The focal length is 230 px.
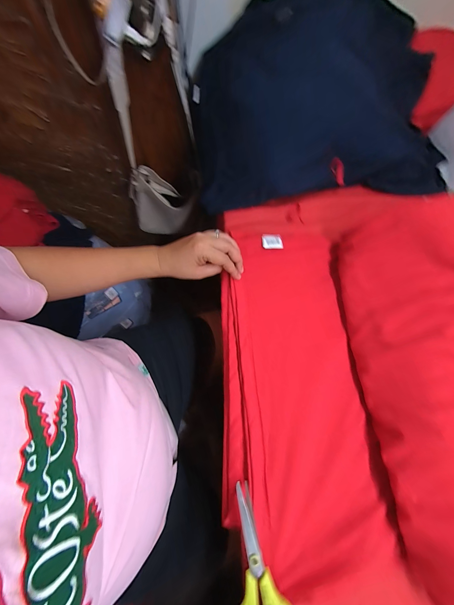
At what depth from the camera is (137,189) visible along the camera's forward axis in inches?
26.36

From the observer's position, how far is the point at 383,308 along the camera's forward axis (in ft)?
1.148

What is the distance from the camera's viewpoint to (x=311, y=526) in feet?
1.022

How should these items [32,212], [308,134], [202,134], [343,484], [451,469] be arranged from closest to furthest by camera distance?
1. [451,469]
2. [343,484]
3. [308,134]
4. [202,134]
5. [32,212]

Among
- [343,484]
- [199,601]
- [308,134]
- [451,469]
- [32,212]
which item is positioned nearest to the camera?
[451,469]

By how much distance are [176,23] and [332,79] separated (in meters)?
0.319

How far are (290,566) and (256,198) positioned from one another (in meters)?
0.576

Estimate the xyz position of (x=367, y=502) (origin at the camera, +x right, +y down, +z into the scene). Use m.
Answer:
(0.187, 0.267, 0.313)

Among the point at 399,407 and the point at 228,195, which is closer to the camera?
the point at 399,407

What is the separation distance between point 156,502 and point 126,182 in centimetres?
83.0

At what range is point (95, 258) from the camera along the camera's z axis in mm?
371

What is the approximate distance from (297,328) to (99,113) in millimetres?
679

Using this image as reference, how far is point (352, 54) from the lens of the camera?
43.4 cm

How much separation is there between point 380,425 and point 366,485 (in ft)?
0.280

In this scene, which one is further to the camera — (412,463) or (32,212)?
(32,212)

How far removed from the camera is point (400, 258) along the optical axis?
1.131ft

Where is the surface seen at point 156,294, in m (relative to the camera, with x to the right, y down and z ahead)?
(-0.298, -0.031, 0.975)

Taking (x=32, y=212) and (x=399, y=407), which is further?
(x=32, y=212)

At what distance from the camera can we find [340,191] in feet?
1.589

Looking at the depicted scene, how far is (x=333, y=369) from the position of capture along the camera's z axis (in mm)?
374

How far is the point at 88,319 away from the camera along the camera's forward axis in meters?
0.770

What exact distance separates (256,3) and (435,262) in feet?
2.026

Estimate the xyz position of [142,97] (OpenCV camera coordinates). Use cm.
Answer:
(-19.8, -48.0, 54.4)
